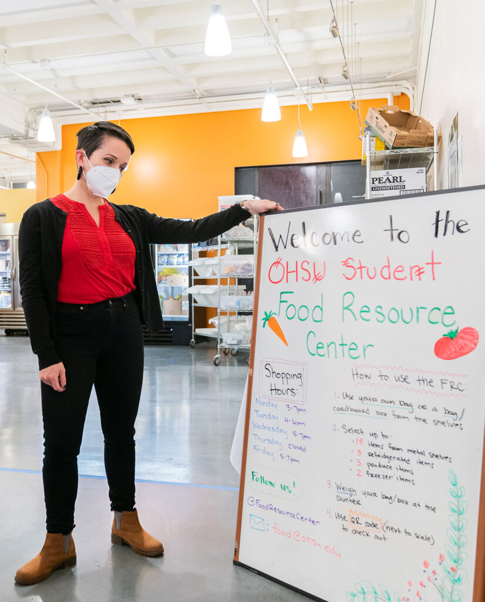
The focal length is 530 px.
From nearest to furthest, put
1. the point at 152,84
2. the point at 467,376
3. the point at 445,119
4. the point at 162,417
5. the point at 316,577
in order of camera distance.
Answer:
the point at 467,376
the point at 316,577
the point at 445,119
the point at 162,417
the point at 152,84

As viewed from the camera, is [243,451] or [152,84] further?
[152,84]

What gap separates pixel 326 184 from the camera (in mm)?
8641

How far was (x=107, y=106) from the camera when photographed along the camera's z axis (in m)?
9.09

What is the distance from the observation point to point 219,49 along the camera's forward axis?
4.37 metres

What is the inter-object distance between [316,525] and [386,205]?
1017 millimetres

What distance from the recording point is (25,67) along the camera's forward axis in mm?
7559

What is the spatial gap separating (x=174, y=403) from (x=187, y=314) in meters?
4.37

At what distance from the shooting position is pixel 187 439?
142 inches

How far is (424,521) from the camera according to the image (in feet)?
4.77

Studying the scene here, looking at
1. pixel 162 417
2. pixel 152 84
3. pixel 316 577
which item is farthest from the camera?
pixel 152 84

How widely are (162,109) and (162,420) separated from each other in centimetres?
664

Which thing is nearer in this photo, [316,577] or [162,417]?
[316,577]

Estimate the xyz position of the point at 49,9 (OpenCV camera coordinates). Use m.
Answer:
(-2.11, -3.18, 5.80)

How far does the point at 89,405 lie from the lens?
4555mm

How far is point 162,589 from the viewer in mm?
1828

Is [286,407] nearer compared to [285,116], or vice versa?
[286,407]

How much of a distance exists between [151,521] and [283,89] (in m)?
7.42

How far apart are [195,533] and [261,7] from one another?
544 cm

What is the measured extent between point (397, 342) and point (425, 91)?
4.95 metres

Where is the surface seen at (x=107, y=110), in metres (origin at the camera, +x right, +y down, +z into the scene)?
(-2.37, -3.32, 9.29)

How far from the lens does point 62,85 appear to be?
8359 millimetres

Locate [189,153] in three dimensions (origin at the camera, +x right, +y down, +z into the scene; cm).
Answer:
(-91, -255, 920)
